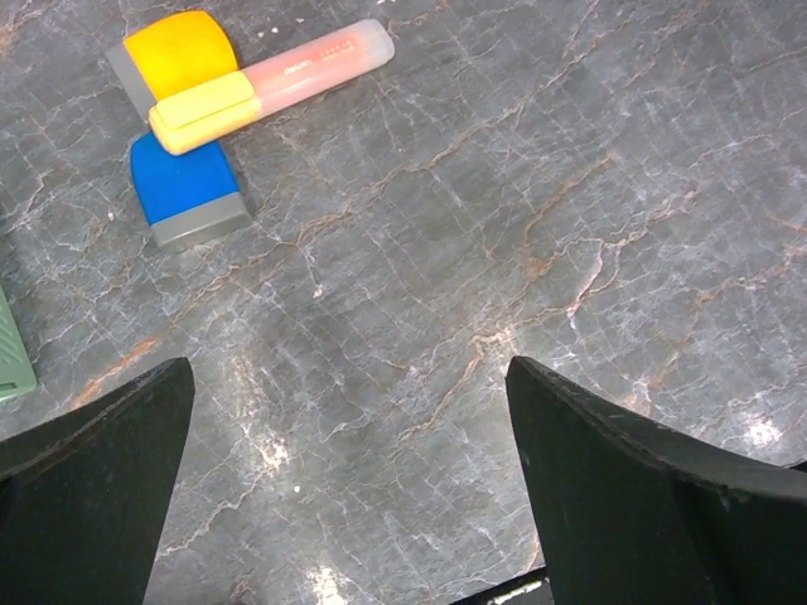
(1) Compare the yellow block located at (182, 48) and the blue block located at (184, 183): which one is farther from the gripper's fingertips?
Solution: yellow block
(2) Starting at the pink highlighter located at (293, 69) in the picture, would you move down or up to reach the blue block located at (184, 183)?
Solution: down
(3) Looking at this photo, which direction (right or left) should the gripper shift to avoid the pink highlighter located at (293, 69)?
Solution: right
